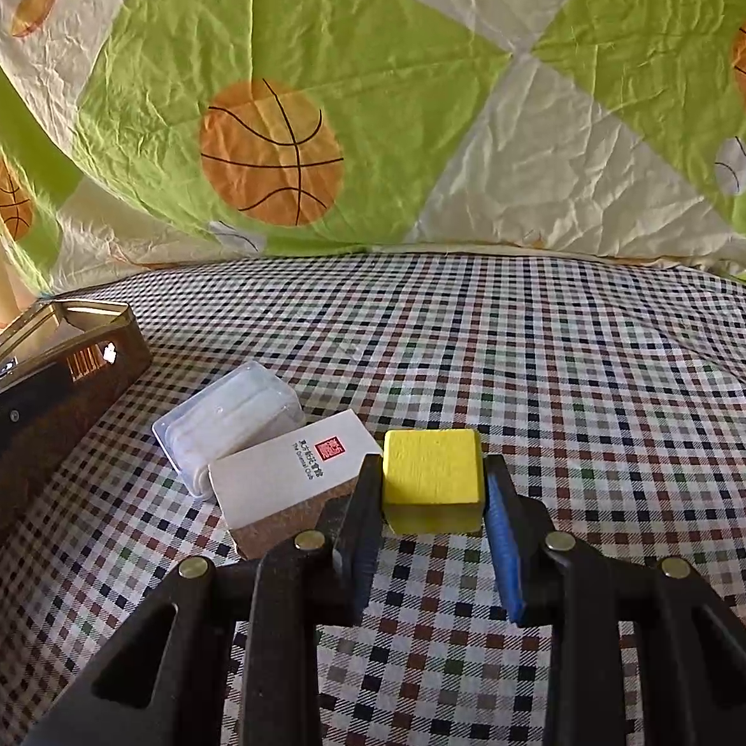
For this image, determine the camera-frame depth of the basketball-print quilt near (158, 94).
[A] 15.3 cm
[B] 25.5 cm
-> B
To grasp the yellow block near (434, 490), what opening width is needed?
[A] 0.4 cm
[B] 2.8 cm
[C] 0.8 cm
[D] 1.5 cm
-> B
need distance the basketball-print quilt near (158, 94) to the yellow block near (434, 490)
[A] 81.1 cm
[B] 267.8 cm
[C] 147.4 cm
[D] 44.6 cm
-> D
